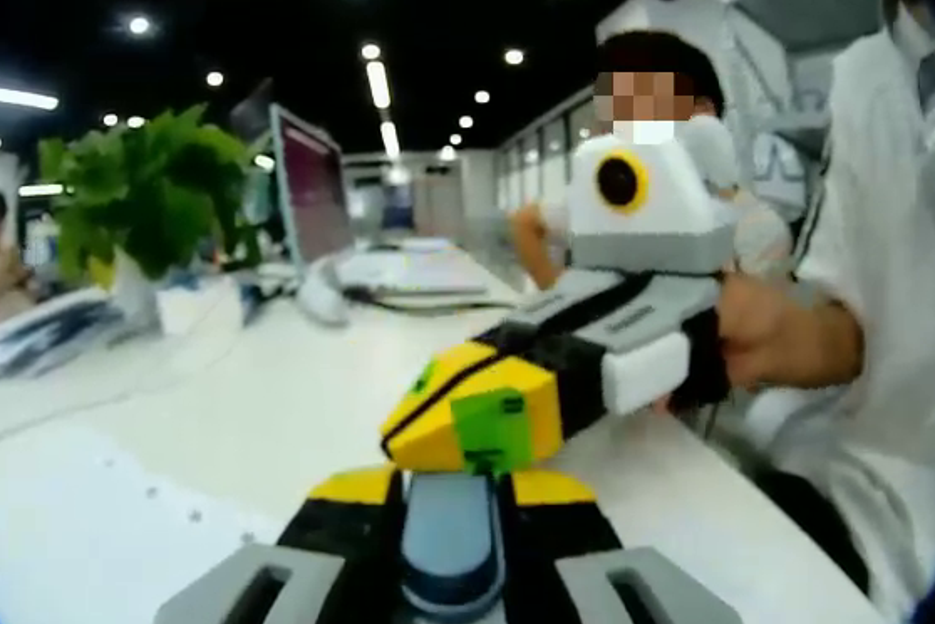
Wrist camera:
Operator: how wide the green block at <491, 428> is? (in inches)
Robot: 0.7 inches
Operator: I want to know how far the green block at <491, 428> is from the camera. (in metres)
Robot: 0.090 metres
